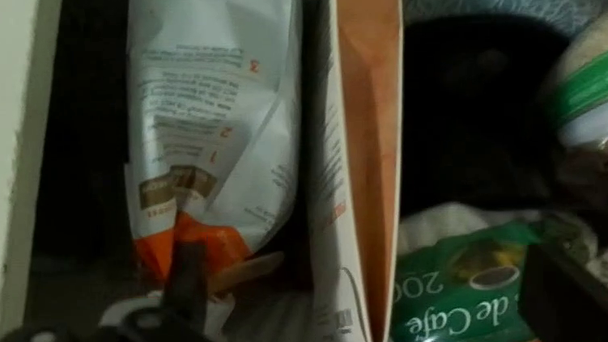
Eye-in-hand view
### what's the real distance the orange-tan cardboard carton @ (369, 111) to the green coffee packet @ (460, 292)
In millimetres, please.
About 83 mm.

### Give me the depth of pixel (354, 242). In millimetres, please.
About 218 mm.

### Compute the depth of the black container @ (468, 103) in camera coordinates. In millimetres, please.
About 315 mm.

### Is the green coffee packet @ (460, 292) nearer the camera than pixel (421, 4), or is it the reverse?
The green coffee packet @ (460, 292).

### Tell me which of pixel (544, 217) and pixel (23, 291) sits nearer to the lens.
Pixel (23, 291).

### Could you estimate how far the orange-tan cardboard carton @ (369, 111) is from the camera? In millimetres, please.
About 237 mm.

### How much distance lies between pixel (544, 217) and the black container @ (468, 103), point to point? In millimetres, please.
About 77 mm.

